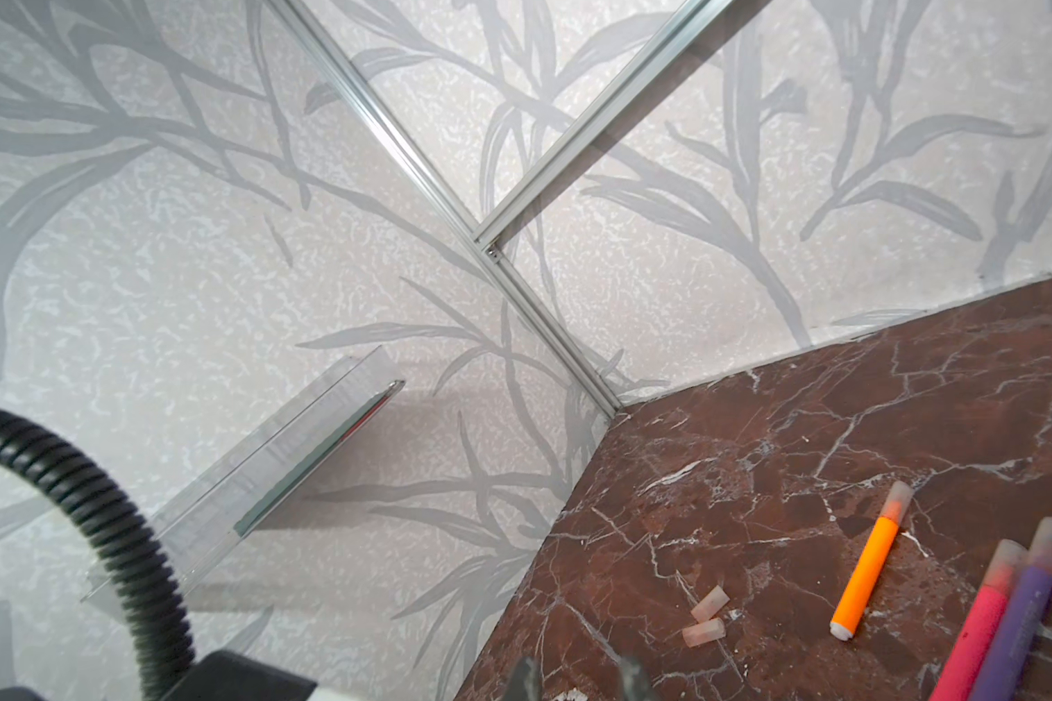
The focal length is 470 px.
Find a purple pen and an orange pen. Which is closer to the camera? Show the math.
Purple pen: at (998, 679), depth ≈ 26.6 cm
Orange pen: at (859, 589), depth ≈ 35.3 cm
Compare the depths: 26.6 < 35.3
Answer: purple pen
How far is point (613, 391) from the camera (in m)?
0.937
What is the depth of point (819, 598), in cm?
38.2
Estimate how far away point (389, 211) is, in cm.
75.9
